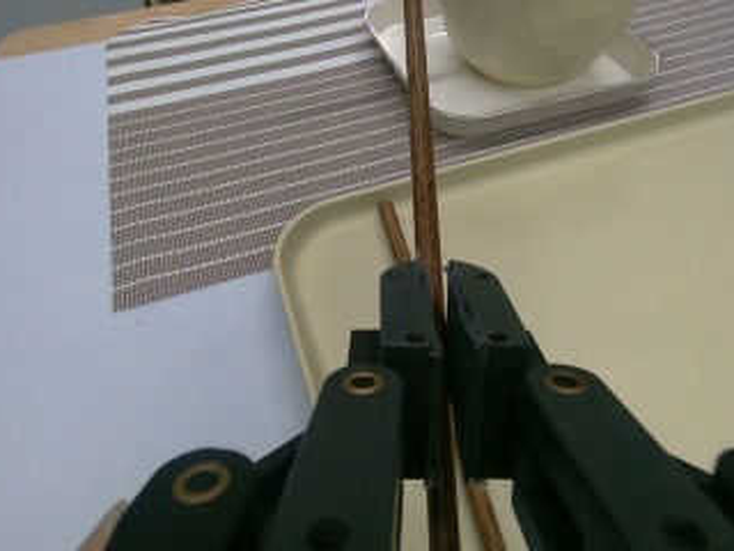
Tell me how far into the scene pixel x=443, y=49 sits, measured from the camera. 33.0 centimetres
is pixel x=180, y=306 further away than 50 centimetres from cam no
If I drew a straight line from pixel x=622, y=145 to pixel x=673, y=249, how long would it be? 7.0 centimetres
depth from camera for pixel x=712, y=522 4.4 centimetres
